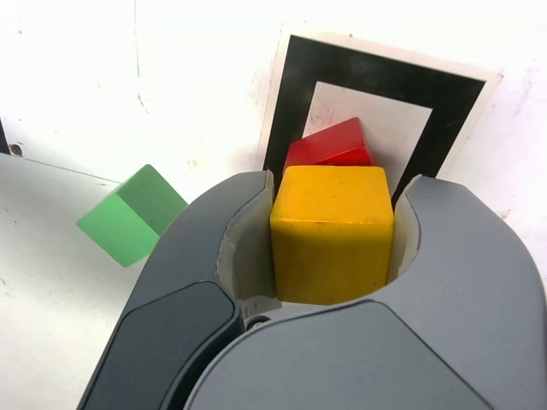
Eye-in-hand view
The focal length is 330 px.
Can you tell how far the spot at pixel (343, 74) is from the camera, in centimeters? 16.8
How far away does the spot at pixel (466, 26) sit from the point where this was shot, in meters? 0.150
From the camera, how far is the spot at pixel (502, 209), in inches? 7.6
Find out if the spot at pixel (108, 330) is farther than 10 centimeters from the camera Yes
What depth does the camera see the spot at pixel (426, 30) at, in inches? 6.0
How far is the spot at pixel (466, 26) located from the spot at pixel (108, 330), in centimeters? 35.2
